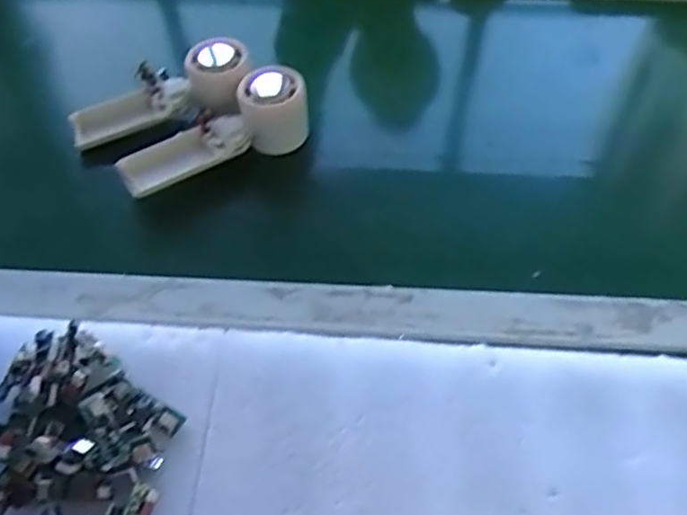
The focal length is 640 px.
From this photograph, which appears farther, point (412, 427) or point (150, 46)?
point (150, 46)

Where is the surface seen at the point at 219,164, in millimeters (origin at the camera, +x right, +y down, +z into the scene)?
(-106, -79, 548)

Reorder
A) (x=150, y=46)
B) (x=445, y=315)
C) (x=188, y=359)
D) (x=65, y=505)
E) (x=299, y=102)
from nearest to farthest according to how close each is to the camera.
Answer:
(x=65, y=505) < (x=188, y=359) < (x=445, y=315) < (x=299, y=102) < (x=150, y=46)

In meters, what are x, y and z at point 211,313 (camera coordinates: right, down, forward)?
(-0.096, 0.041, 0.467)

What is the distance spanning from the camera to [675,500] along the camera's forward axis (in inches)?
14.14

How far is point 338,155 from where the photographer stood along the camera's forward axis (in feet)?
4.748

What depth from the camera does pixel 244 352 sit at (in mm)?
405

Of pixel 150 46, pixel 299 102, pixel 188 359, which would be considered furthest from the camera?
pixel 150 46

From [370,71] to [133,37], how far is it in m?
0.495

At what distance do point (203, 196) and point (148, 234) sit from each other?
57 millimetres

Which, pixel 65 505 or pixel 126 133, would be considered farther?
pixel 126 133

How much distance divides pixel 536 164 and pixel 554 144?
0.083m

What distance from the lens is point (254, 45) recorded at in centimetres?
117.6

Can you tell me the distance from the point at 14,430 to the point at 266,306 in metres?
0.178

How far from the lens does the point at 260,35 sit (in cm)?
117.2

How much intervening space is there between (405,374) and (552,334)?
4.75 inches

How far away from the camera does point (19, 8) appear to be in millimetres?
865

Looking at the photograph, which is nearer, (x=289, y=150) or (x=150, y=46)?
(x=289, y=150)

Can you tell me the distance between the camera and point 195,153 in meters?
0.543

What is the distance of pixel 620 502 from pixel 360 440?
0.149 metres

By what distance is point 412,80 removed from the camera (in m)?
1.449

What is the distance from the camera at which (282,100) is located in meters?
0.543

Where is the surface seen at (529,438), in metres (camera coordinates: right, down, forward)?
(0.109, 0.106, 0.378)
